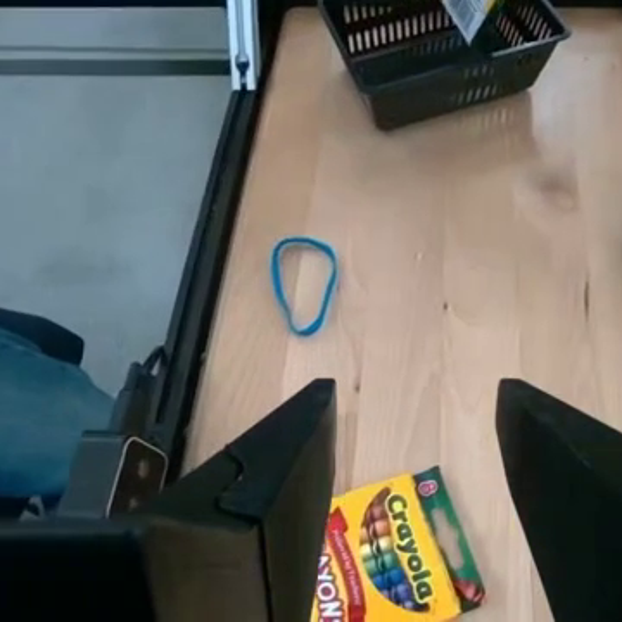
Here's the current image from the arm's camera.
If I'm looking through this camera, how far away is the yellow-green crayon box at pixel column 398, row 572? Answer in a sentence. From the viewpoint of this photo, the yellow-green crayon box at pixel column 398, row 572 is 27.4 cm away.
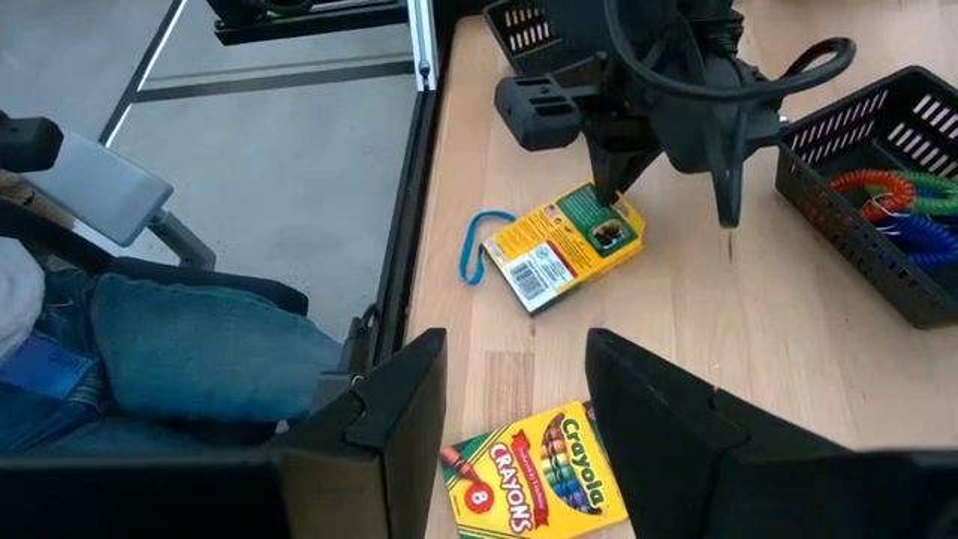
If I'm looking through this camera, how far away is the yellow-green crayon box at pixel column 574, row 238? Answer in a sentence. From the viewpoint of this photo, the yellow-green crayon box at pixel column 574, row 238 is 35.9 cm away.
